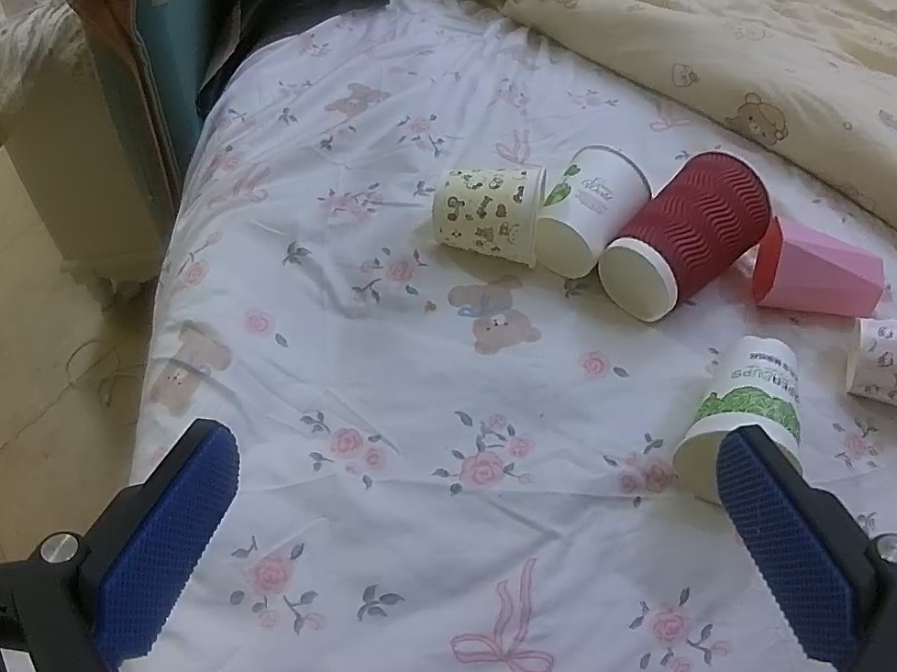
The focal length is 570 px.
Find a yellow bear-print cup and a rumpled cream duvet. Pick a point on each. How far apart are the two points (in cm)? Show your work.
Yellow bear-print cup: pixel (486, 213), depth ~ 37.0 cm
Rumpled cream duvet: pixel (794, 6), depth ~ 69.8 cm
Offset across the image ~ 60.0 cm
Depth offset = 69.8 - 37.0 = 32.8 cm
Total distance = sqrt(offset across the image**2 + depth offset**2) = sqrt(60.0**2 + 32.8**2) = 68.4 cm
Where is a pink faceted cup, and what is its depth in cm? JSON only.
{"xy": [822, 273], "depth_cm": 35.2}
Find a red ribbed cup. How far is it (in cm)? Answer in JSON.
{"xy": [687, 237], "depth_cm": 35.1}
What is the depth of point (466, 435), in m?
0.31
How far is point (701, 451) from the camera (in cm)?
26.3
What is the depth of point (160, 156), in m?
0.46
